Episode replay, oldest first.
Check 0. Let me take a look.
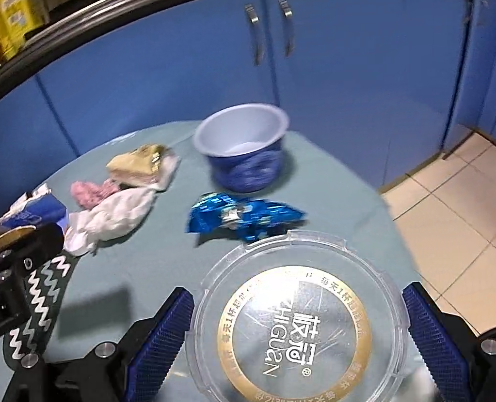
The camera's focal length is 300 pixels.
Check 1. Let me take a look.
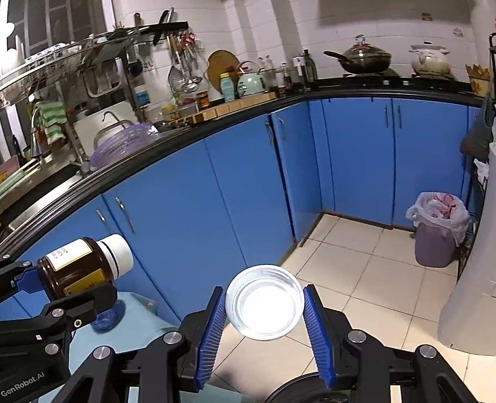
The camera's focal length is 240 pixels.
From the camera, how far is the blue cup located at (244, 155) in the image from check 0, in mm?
240 millimeters
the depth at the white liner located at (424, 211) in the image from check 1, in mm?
861 millimeters
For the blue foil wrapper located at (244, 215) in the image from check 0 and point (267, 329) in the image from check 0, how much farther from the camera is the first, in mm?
129 millimeters
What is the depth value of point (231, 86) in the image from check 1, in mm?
1429 millimeters
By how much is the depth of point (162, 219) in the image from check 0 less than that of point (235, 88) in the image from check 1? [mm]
1164 millimeters
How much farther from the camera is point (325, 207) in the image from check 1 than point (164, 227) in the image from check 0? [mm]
1233 millimeters
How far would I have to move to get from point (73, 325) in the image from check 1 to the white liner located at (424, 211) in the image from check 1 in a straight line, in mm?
1156 millimeters
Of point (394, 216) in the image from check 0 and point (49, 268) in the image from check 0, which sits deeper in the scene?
Point (394, 216) in the image from check 0
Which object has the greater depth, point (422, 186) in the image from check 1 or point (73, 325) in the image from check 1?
Point (422, 186) in the image from check 1
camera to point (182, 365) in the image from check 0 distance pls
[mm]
178 millimeters
